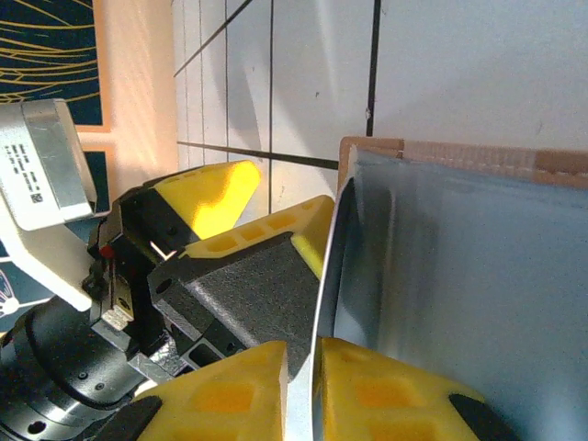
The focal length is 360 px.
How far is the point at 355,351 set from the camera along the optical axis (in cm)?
8.1

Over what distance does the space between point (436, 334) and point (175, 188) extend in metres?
0.165

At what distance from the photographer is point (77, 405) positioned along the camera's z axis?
0.148 metres

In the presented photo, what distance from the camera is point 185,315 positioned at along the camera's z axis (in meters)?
0.111

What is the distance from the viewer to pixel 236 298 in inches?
4.45

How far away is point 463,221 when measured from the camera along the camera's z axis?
90mm

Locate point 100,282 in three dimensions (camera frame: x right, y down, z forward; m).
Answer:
(-0.078, 0.024, 0.146)

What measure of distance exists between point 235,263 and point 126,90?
0.616m

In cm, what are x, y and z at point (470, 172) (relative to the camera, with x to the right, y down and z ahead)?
(4.4, -1.3, 9.0)

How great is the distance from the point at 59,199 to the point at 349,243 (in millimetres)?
108

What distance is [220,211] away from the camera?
22.9 centimetres

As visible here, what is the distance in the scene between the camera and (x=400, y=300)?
11.4cm

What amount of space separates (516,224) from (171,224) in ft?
0.606

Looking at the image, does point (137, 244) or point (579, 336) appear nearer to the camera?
point (579, 336)

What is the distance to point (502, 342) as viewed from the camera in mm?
82

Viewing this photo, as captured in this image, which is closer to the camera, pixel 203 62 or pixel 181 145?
pixel 203 62

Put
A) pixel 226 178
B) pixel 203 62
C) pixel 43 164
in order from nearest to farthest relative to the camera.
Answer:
1. pixel 43 164
2. pixel 226 178
3. pixel 203 62

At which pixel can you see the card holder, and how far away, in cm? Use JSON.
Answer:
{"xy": [458, 277], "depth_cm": 9.2}
